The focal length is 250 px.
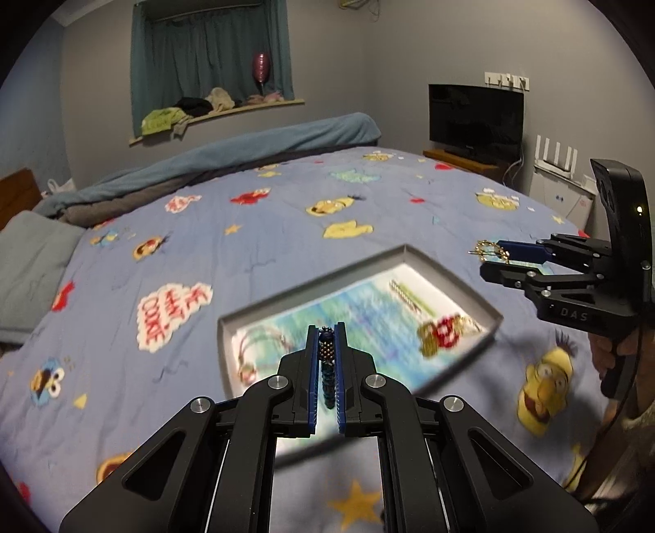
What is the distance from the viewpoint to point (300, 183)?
78.6 cm

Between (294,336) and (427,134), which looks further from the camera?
(427,134)

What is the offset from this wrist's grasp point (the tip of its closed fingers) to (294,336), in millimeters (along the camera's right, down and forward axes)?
(-41, 46, 172)

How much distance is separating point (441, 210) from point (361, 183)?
282 mm

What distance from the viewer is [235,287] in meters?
0.39

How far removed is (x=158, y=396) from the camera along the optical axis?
0.23 metres

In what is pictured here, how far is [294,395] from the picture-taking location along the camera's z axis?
7.5 centimetres

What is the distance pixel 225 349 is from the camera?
27.4 cm

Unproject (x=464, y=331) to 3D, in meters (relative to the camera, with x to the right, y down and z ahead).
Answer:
(0.166, 0.073, 0.269)

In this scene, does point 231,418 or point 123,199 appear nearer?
point 231,418

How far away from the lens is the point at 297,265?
1.380 feet

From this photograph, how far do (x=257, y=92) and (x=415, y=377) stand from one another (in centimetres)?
295.8

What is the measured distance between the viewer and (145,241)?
22.27 inches

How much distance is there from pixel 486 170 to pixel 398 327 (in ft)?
4.36

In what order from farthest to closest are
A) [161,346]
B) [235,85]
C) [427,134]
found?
[235,85] → [427,134] → [161,346]

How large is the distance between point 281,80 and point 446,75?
1.46m

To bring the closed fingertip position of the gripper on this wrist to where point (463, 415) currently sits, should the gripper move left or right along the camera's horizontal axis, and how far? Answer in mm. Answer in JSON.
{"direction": "right", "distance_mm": 40}

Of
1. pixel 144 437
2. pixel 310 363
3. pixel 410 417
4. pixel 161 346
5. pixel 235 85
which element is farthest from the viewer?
pixel 235 85

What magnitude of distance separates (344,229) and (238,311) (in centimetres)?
28.1

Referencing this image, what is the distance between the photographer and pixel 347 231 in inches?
19.46

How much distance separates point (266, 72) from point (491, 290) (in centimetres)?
282.3

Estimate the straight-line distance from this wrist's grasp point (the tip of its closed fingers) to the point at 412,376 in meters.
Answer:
0.16

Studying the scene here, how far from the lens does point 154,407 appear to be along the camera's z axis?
0.22 meters

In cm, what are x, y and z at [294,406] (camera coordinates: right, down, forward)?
(-1.0, 4.2, 7.0)

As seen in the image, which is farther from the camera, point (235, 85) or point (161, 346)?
point (235, 85)

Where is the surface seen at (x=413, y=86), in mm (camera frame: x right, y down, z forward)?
(719, -1545, 1607)

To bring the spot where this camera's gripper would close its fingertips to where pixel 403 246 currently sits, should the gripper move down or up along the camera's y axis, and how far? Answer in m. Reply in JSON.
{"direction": "up", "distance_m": 0.073}
